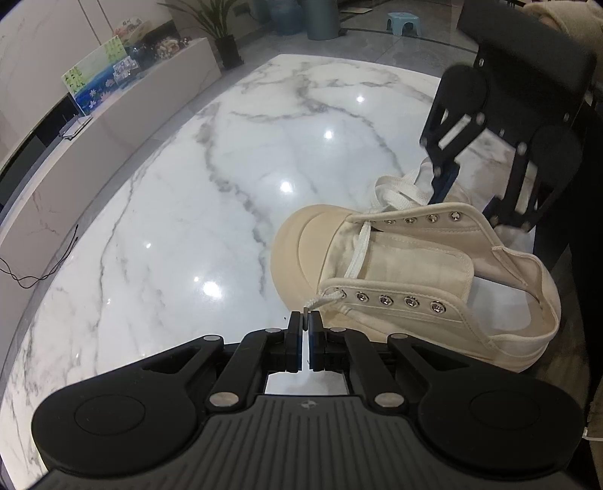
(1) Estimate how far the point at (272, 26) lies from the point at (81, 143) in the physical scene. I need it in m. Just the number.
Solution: 1.737
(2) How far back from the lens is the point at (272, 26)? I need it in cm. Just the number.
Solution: 173.8
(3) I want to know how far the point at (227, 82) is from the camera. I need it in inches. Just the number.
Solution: 54.5
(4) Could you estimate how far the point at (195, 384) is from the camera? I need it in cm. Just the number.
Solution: 6.9
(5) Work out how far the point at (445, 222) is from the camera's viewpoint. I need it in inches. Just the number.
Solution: 6.8
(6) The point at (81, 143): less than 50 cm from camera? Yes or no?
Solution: No
